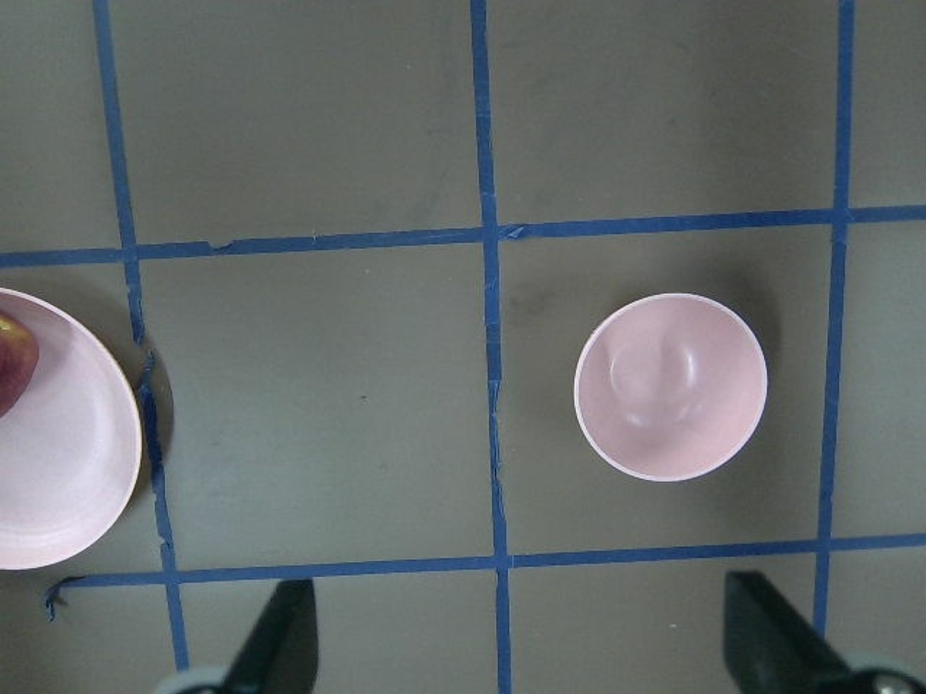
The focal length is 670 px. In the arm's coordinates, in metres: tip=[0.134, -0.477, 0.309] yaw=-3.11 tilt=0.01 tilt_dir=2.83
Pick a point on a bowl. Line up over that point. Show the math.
Bowl: at (670, 372)
Spot straight below the gripper: (483, 385)
Error right in the picture ≈ 0.128 m
Error up in the picture ≈ 0.007 m
Picture right, in the arm's axes = (cos(yaw), sin(yaw)) = (cos(-3.11), sin(-3.11)) = (-1.000, -0.032)
Picture up, in the arm's axes = (-sin(yaw), cos(yaw)) = (0.032, -1.000)
Move = error right × picture right + error up × picture up = 0.128 × (-1.000, -0.032) + 0.007 × (0.032, -1.000) = (-0.128, -0.011) m
Target = tip + move = (0.134, -0.477) + (-0.128, -0.011) = (0.006, -0.488) m
Length of the move = √((-0.128)² + (-0.011)²) = 0.128 m
Lined up to begin with (within 0.02 m)? 0.128 ≥ 0.02, so no
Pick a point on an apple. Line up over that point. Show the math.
Apple: at (18, 340)
Spot straight below the gripper: (483, 385)
Error right in the picture ≈ -0.291 m
Error up in the picture ≈ 0.041 m
Picture right, in the arm's axes = (cos(yaw), sin(yaw)) = (cos(-3.11), sin(-3.11)) = (-1.000, -0.032)
Picture up, in the arm's axes = (-sin(yaw), cos(yaw)) = (0.032, -1.000)
Move = error right × picture right + error up × picture up = -0.291 × (-1.000, -0.032) + 0.041 × (0.032, -1.000) = (0.292, -0.032) m
Target = tip + move = (0.134, -0.477) + (0.292, -0.032) = (0.426, -0.509) m
Length of the move = √(0.292² + (-0.032)²) = 0.294 m
Lined up to begin with (within 0.02 m)? 0.294 ≥ 0.02, so no
